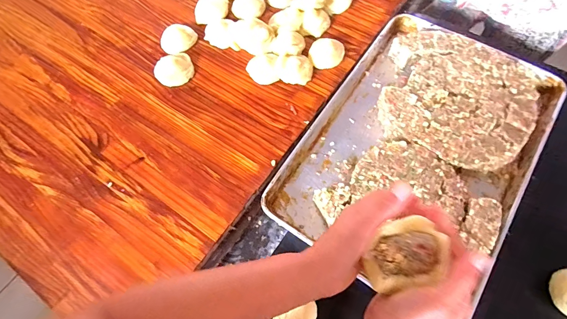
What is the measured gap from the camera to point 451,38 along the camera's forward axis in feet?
2.381

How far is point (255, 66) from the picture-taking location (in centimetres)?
74.3

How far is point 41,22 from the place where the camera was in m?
0.862

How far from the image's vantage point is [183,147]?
0.673 m

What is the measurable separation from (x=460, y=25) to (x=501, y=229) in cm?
62.2

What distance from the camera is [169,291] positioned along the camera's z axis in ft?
0.951

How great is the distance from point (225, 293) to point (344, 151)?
1.509 ft

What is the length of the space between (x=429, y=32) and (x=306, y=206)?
0.491 meters

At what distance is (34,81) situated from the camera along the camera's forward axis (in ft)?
2.534

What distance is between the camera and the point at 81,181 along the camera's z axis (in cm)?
64.7

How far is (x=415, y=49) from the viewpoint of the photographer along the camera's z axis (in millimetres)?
722

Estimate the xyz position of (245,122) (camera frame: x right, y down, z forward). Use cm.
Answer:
(-8.3, -8.1, 69.1)

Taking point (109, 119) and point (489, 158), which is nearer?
point (489, 158)

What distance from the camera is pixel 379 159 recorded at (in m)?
0.621

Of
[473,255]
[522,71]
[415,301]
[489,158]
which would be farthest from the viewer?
[522,71]

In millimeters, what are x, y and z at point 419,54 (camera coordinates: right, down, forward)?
(312, -240, 728)

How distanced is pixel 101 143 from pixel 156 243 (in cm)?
26.4

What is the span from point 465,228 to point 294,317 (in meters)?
0.336

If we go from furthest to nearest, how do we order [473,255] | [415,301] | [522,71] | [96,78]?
[96,78] > [522,71] > [473,255] > [415,301]

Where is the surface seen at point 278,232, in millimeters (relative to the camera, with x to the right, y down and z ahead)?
(-11, 148, 646)

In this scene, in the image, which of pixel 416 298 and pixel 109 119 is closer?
pixel 416 298

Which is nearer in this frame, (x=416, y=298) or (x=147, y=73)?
(x=416, y=298)

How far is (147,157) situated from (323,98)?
1.302 ft
